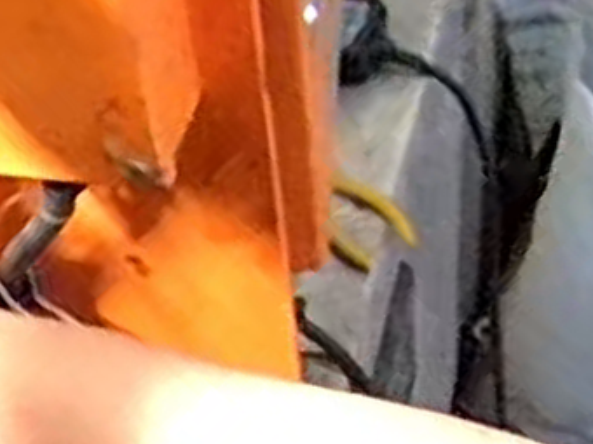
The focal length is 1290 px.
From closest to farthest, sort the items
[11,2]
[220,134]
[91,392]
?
[91,392], [11,2], [220,134]

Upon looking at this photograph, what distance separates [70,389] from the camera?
0.32 metres

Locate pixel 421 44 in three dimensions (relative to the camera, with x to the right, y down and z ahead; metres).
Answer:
(0.104, -0.148, 1.081)

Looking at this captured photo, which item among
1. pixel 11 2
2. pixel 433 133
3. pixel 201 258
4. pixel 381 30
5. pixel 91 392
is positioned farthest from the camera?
pixel 433 133

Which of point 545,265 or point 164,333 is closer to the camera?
point 164,333

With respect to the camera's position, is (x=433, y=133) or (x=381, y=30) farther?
(x=433, y=133)

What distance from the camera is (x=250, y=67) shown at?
0.53 m

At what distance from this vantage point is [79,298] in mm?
643

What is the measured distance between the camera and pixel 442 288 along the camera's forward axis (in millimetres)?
1477

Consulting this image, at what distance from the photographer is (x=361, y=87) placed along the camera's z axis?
40.42 inches

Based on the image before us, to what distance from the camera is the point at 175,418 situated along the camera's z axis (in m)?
0.32

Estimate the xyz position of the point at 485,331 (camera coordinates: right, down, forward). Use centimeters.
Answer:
(23.3, 13.5, 157.6)

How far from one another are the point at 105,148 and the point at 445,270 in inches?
39.99

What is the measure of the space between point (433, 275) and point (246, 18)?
977 mm

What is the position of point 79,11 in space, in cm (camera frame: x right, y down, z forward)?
(-7.5, -7.3, 45.2)

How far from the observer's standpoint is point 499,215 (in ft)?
5.07

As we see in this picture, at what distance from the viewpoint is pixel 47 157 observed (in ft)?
1.65

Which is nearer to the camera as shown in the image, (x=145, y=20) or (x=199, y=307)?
(x=145, y=20)

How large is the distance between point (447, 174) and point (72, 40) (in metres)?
1.01

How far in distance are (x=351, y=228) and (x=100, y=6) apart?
0.50m

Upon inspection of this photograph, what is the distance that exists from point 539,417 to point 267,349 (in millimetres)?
1120

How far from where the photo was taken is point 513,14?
157.8 centimetres

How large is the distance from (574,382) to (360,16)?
781 millimetres
